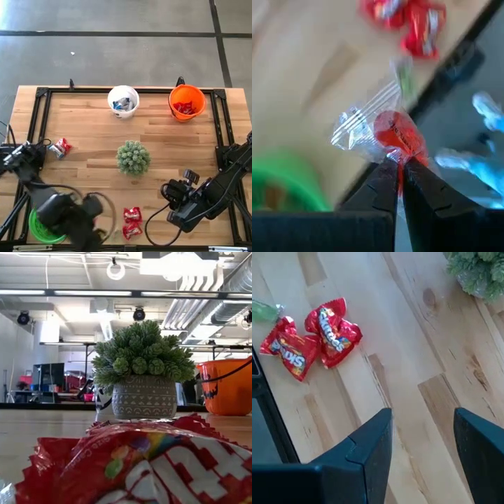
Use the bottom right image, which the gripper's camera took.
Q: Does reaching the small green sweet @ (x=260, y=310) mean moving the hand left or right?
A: left
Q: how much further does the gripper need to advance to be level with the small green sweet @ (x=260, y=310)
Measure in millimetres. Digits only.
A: 223
